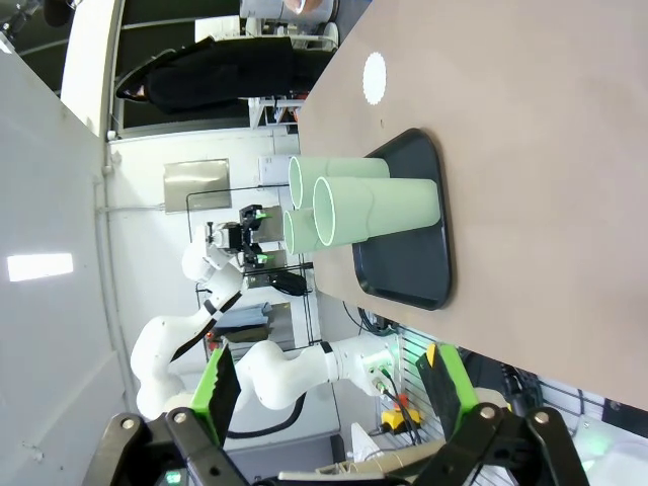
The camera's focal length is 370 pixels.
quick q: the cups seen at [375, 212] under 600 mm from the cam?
Yes
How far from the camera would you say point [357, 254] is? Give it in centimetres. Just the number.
77.9
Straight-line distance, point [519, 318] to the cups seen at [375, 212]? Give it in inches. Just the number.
8.3
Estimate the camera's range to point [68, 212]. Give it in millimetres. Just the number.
2790
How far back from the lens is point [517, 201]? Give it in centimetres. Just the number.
34.6
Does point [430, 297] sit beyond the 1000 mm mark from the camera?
No
